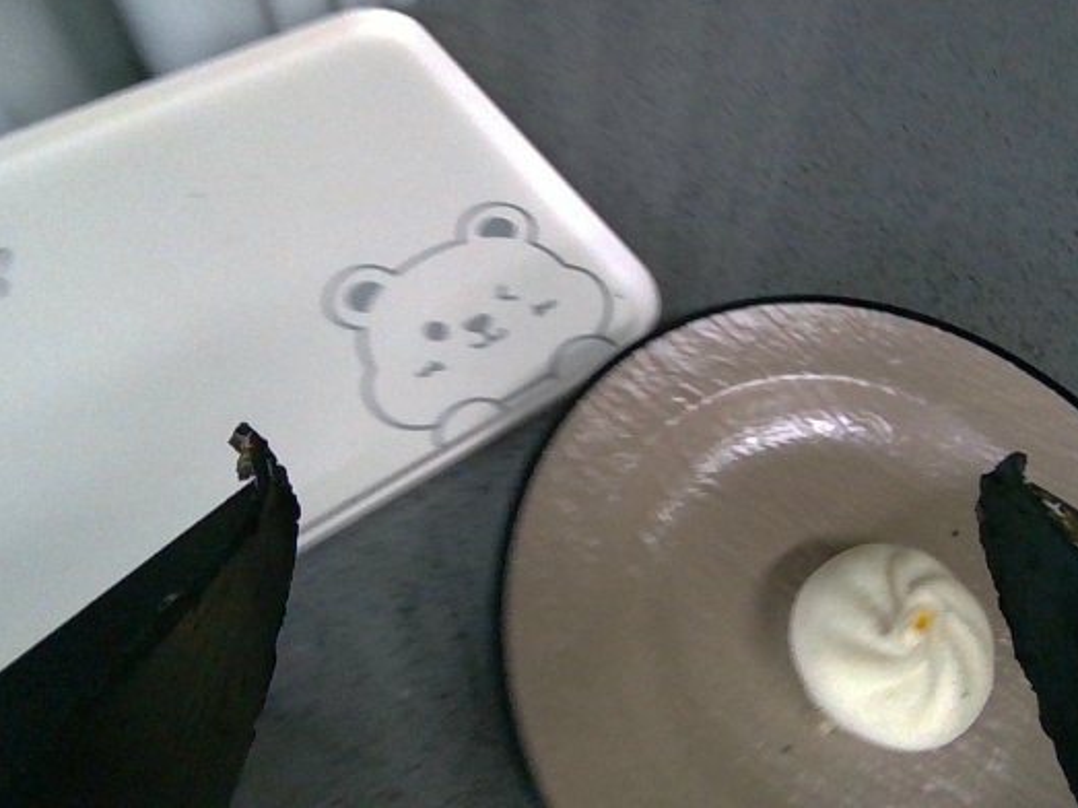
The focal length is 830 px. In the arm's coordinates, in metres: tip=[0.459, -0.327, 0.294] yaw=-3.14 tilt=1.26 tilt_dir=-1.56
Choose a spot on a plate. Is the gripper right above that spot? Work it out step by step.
Plate: pixel (765, 438)
Spot straight below the gripper: (585, 795)
Gap right in the picture ≈ 0.065 m
Gap up in the picture ≈ 0.115 m
Picture right, in the arm's axes = (cos(yaw), sin(yaw)) = (cos(-3.14), sin(-3.14)) = (-1.000, -0.002)
Picture up, in the arm's axes = (-sin(yaw), cos(yaw)) = (0.002, -1.000)
Move = gap right * picture right + gap up * picture up = 0.065 * (-1.000, -0.002) + 0.115 * (0.002, -1.000) = (-0.065, -0.115) m
New position = tip + move = (0.459, -0.327) + (-0.065, -0.115) = (0.394, -0.442) m
Distance to move = sqrt((-0.065)^2 + (-0.115)^2) = 0.132 m
Lined up (within 0.02 m)? 0.132 >= 0.02, so no
